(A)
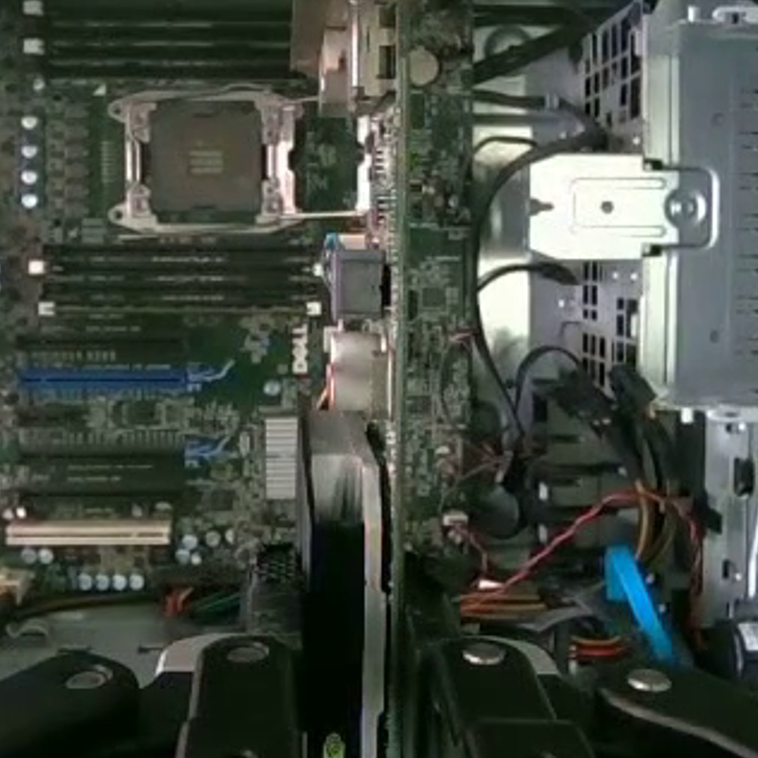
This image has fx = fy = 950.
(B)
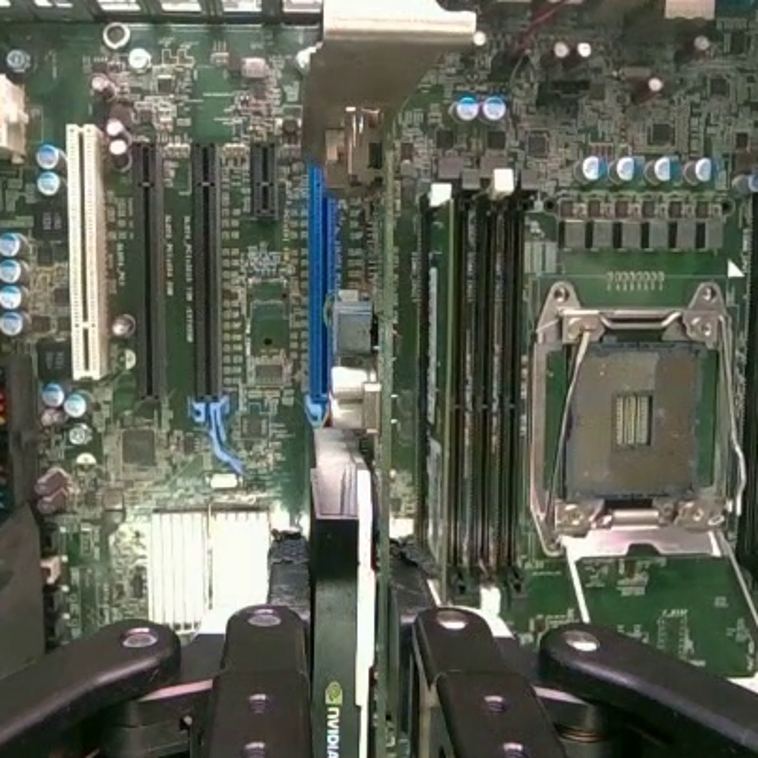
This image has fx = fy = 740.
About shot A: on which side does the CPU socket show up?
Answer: left
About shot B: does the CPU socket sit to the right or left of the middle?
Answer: right
